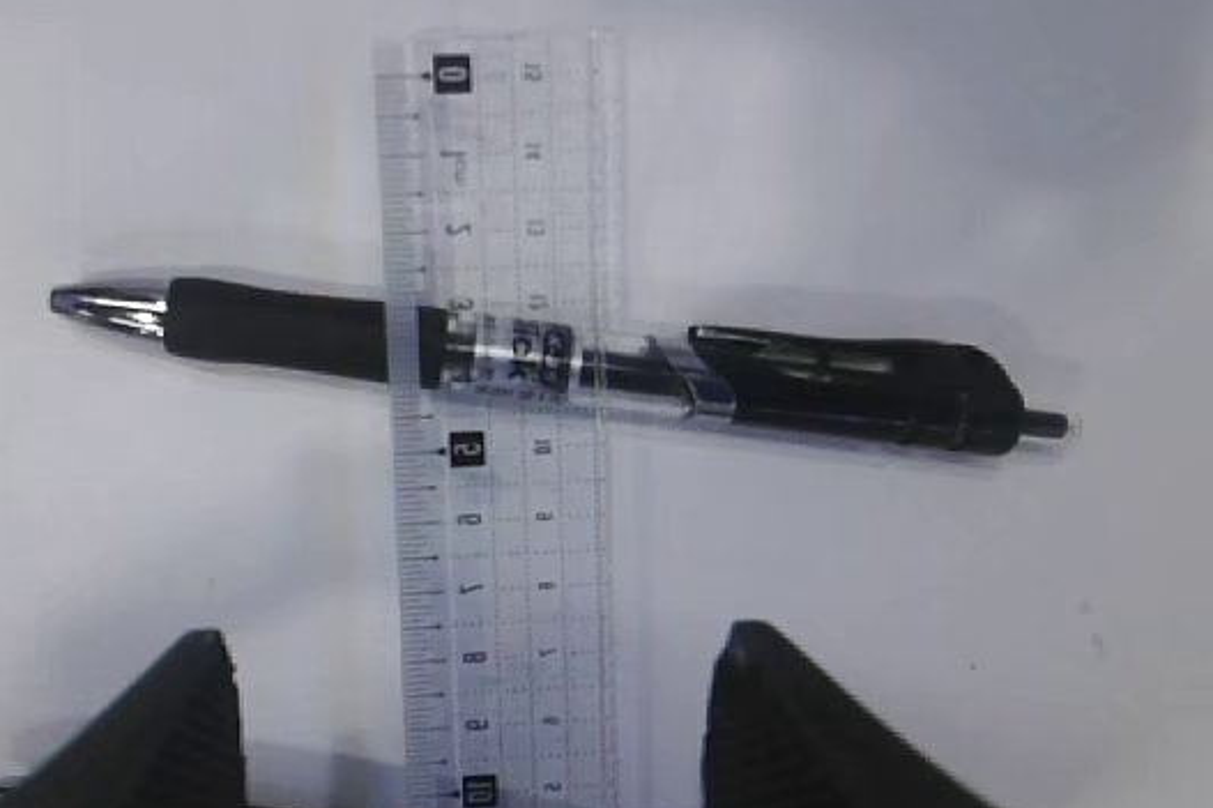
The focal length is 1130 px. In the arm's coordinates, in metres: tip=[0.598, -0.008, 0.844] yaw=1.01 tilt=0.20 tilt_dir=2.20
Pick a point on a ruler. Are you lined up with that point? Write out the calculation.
Ruler: at (500, 123)
Spot straight below the gripper: (439, 520)
Offset right in the image: about 0.008 m
Offset up in the image: about 0.056 m
Image right, in the arm's axes = (cos(yaw), sin(yaw)) = (cos(1.01), sin(1.01)) = (0.532, 0.847)
Image up, in the arm's axes = (-sin(yaw), cos(yaw)) = (-0.847, 0.532)
Move = offset right * image right + offset up * image up = 0.008 * (0.532, 0.847) + 0.056 * (-0.847, 0.532) = (-0.043, 0.037) m
New position = tip + move = (0.598, -0.008) + (-0.043, 0.037) = (0.555, 0.029) m
Length of the move = sqrt((-0.043)^2 + 0.037^2) = 0.057 m
Lined up (within 0.02 m)? 0.057 >= 0.02, so no
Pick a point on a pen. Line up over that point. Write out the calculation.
Pen: at (944, 397)
Spot straight below the gripper: (439, 520)
Offset right in the image: about 0.072 m
Offset up in the image: about 0.018 m
Image right, in the arm's axes = (cos(yaw), sin(yaw)) = (cos(1.01), sin(1.01)) = (0.532, 0.847)
Image up, in the arm's axes = (-sin(yaw), cos(yaw)) = (-0.847, 0.532)
Move = offset right * image right + offset up * image up = 0.072 * (0.532, 0.847) + 0.018 * (-0.847, 0.532) = (0.023, 0.071) m
New position = tip + move = (0.598, -0.008) + (0.023, 0.071) = (0.621, 0.063) m
Length of the move = sqrt(0.023^2 + 0.071^2) = 0.075 m
Lined up already (within 0.02 m)? 0.075 >= 0.02, so no
